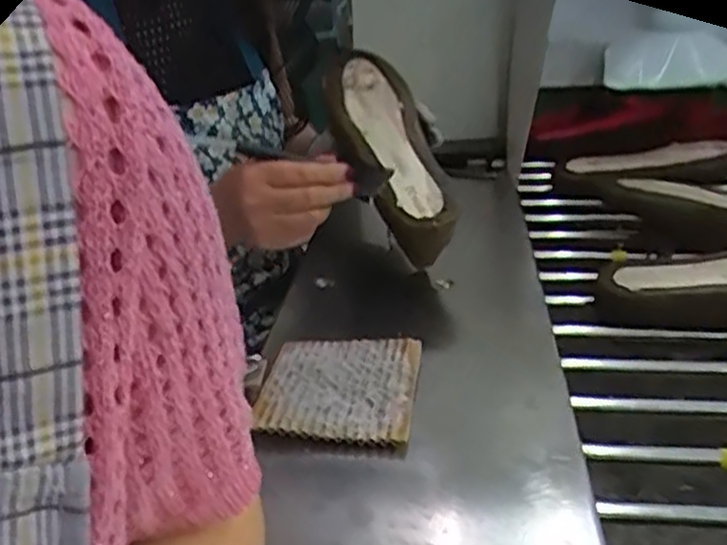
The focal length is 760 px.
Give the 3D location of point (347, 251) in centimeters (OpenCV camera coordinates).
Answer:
(-1.9, -2.5, 90.2)

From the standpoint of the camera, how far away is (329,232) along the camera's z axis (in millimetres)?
920

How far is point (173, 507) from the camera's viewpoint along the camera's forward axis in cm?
31.0

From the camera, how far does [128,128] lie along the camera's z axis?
209 mm

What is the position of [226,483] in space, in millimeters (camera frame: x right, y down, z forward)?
(-57, 88, 320)

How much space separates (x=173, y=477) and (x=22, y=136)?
0.504 ft

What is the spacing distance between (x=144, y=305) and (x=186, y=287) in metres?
0.020

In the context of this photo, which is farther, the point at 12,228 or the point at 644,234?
the point at 644,234

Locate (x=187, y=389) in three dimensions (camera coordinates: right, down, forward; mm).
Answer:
(-62, 41, 270)

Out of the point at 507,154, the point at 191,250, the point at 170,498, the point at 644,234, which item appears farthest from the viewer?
the point at 507,154

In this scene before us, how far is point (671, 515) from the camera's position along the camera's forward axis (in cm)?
51.2

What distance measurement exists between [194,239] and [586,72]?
0.863m

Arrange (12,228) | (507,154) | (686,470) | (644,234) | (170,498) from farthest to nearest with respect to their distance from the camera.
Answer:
(507,154) → (644,234) → (686,470) → (170,498) → (12,228)

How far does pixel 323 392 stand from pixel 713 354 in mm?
402

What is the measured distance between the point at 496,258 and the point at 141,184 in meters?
0.729

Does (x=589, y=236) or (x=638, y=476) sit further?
(x=589, y=236)

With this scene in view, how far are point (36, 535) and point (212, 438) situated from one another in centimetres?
9.2

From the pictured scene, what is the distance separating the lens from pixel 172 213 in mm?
237

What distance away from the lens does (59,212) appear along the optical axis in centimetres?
19.6

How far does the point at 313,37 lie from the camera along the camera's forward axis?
878mm

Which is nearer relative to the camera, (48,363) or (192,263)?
(48,363)

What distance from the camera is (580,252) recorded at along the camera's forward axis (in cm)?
89.0

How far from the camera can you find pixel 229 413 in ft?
0.995
